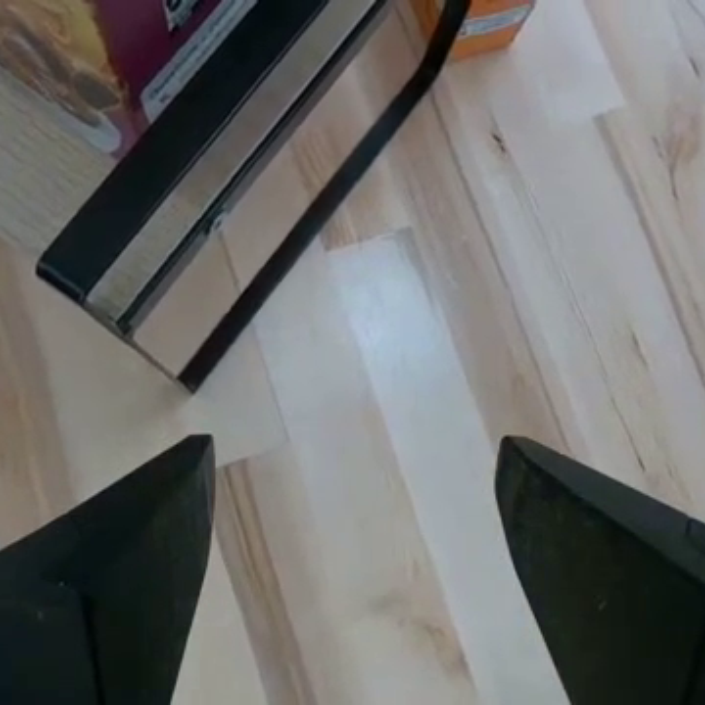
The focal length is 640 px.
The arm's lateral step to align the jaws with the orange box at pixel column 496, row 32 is 3.3in to the right.
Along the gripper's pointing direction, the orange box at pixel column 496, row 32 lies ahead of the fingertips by 9.8in.
